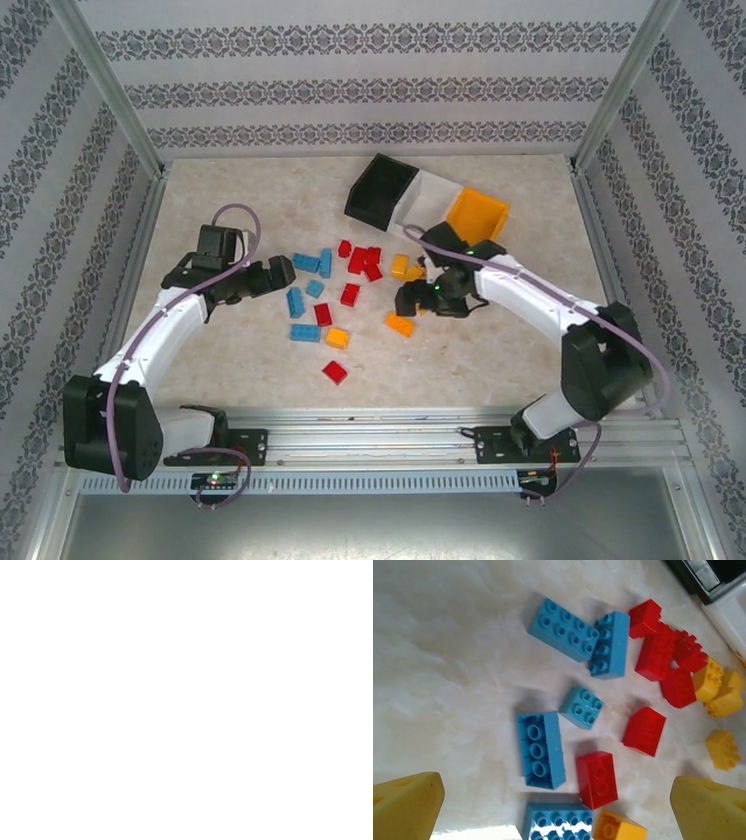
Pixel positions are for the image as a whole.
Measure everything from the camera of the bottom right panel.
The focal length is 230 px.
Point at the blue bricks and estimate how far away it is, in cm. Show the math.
Pixel: (542, 755)
Opposite edges: (537, 714), (546, 788)
Apparent size = √((546 - 537)² + (788 - 714)²) = 75 px
Physical size ≈ 6.3 cm
Depth = focal length × physical size / apparent size = 230 × 6.3 / 75 = 19.3 cm
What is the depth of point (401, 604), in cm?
17.5
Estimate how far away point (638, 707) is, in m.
0.275
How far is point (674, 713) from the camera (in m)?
0.301
